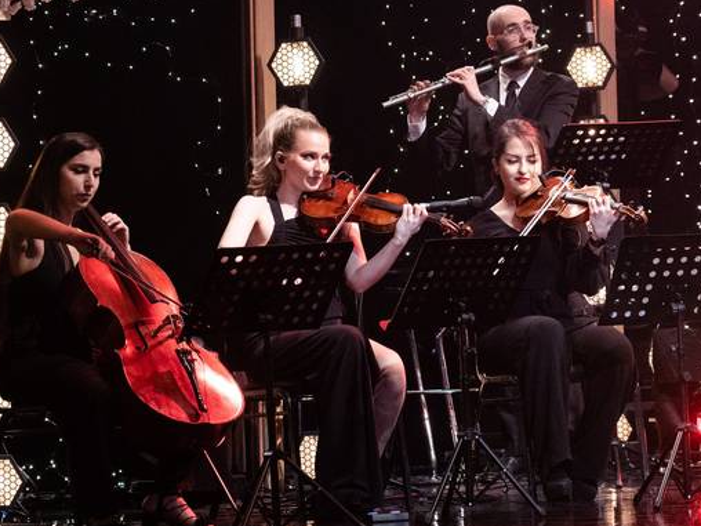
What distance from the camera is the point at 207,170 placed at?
1384 cm

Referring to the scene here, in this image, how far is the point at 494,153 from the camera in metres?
11.8

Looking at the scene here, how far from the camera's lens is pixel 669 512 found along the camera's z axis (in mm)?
9971

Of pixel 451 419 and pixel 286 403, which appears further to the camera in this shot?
pixel 451 419

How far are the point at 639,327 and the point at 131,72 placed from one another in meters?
2.70

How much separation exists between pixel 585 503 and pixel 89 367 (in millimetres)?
2034

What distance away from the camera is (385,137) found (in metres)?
14.6

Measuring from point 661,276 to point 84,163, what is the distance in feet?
6.32

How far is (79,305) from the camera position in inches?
381

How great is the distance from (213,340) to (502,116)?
232 centimetres

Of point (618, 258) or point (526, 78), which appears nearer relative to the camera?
point (618, 258)

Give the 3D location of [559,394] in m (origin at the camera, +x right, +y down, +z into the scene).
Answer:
(0.72, 0.45, 11.05)

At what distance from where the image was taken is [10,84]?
43.6ft

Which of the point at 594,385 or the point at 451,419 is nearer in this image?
the point at 594,385

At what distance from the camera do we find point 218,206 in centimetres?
1381

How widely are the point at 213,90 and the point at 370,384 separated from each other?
4.21 m

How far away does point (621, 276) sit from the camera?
10444mm

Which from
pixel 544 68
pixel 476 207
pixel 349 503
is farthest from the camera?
pixel 544 68

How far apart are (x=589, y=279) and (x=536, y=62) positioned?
94.5 inches

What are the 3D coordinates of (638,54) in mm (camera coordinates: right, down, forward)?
(1487, -1077, 16677)

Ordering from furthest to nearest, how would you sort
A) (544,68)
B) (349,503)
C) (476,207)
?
(544,68)
(476,207)
(349,503)

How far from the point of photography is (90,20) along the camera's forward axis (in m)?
13.5

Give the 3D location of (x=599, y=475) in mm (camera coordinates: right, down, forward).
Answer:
(879, 750, 11378)
